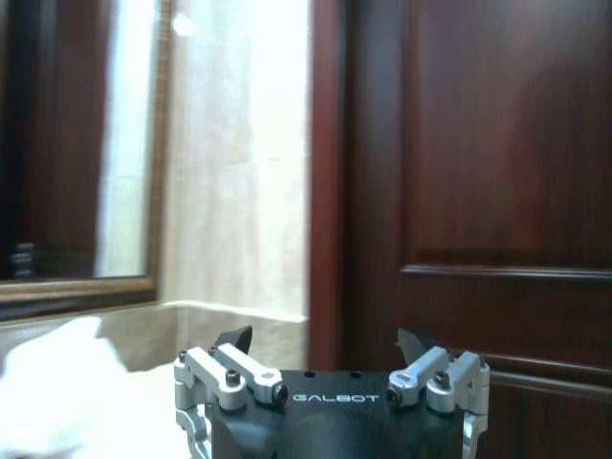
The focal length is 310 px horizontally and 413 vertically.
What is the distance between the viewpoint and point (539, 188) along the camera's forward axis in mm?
636

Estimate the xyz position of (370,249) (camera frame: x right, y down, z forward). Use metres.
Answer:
(0.151, 0.030, 0.769)

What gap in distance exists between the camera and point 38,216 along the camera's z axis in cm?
134.4

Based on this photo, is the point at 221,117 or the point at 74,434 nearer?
the point at 74,434

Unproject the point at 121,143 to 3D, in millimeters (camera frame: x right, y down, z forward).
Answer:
(-608, -216, 1016)

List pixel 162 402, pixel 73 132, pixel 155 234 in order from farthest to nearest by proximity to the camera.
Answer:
1. pixel 73 132
2. pixel 155 234
3. pixel 162 402

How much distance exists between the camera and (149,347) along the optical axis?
2.500 ft

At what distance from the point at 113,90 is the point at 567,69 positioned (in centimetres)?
125.0

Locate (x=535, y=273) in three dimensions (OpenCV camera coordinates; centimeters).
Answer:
(46.0, 6.1, 63.2)

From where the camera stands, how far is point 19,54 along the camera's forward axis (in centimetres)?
138.4

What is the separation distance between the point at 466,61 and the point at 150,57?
2.521 feet

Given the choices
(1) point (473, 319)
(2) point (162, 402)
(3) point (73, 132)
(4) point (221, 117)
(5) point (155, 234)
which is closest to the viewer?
(2) point (162, 402)

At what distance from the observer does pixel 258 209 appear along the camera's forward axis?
0.798 m

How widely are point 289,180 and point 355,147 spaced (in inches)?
7.06

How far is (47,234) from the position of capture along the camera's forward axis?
1.317m

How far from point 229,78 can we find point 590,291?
0.899 metres

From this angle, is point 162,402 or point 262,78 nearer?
point 162,402

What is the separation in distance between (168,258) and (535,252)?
33.97 inches

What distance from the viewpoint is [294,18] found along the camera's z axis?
0.797 m

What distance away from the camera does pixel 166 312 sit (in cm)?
81.3

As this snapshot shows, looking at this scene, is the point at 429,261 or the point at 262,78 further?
the point at 262,78

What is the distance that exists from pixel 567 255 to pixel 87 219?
1.478m

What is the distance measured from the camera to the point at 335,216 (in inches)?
27.33
